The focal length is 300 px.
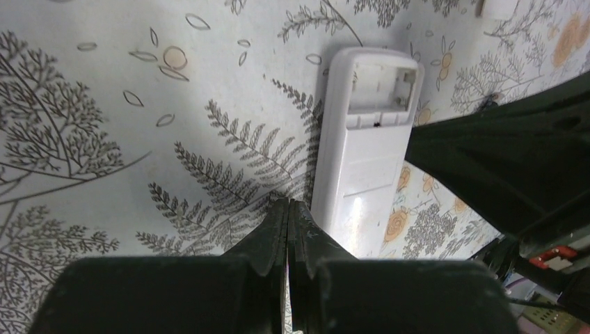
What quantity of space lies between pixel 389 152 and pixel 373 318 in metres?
0.135

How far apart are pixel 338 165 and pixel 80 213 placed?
0.335ft

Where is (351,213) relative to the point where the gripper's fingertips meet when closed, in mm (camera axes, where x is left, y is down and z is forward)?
(-30, 4, 5)

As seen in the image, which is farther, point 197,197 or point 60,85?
point 197,197

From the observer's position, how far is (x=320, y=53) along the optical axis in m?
0.131

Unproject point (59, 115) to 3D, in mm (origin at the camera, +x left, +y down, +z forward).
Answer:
(70, -16, 88)

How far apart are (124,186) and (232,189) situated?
0.042 m

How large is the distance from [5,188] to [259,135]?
0.084m

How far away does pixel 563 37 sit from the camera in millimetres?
274

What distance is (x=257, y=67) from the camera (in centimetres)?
11.7

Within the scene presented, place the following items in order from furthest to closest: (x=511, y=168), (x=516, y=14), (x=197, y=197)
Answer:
(x=516, y=14), (x=511, y=168), (x=197, y=197)

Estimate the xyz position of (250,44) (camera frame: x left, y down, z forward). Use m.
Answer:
(0.017, -0.048, 0.112)

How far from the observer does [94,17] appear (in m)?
0.084

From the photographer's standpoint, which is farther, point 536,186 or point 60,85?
point 536,186

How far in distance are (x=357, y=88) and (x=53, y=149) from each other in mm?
118

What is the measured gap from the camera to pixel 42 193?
0.303 feet

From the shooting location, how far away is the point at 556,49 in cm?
27.5

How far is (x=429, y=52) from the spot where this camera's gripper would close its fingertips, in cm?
12.1

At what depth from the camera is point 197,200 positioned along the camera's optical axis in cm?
12.4

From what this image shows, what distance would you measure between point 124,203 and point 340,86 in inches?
3.85

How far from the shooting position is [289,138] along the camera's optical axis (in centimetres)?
13.9

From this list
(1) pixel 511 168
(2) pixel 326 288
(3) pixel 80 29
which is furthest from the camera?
(1) pixel 511 168

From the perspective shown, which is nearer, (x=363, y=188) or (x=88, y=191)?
(x=88, y=191)

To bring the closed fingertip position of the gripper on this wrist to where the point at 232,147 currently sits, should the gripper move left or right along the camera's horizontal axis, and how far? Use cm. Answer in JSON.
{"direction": "left", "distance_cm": 2.4}

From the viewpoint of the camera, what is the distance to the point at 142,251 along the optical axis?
11.8 centimetres

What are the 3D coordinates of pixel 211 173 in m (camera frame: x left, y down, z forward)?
(0.035, 0.001, 0.123)

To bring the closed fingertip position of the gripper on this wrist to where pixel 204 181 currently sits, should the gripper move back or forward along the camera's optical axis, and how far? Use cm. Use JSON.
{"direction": "back", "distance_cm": 2.7}
